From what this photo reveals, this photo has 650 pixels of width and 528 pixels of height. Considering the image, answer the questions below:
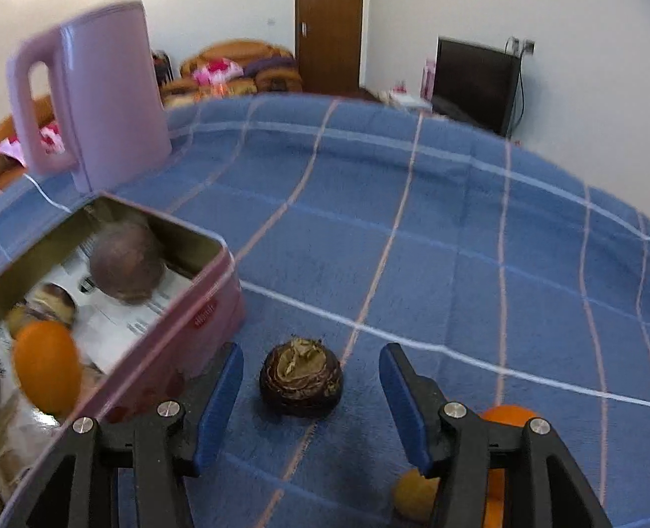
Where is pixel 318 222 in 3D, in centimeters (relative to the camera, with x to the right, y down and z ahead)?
(-0.5, -3.2, 23.2)

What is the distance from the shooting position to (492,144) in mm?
238

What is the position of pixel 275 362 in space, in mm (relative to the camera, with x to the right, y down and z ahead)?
(-21, 43, 128)

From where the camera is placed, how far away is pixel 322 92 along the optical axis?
12.317ft

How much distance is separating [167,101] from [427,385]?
3318 mm

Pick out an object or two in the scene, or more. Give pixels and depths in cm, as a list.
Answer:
- large purple-brown round fruit [127,264]: 14.5 cm
- pink tin box [186,331]: 11.9 cm
- blue checked tablecloth [455,236]: 22.4 cm
- dark brown bulb [302,380]: 12.1 cm
- pink kettle [97,92]: 20.7 cm

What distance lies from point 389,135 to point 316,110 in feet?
0.270

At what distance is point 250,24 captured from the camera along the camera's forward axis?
2912 millimetres

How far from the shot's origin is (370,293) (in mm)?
183

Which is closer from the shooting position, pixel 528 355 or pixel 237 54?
pixel 528 355

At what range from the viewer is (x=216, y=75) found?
2584 millimetres

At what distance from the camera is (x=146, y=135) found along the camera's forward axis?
282 millimetres

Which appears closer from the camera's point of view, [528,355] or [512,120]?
[528,355]

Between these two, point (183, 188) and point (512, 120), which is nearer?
point (183, 188)

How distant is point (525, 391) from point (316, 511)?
0.412 ft

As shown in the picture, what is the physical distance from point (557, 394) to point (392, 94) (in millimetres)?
2163

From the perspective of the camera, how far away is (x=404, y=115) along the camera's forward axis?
0.870 ft

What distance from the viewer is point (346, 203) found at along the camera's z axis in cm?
24.9
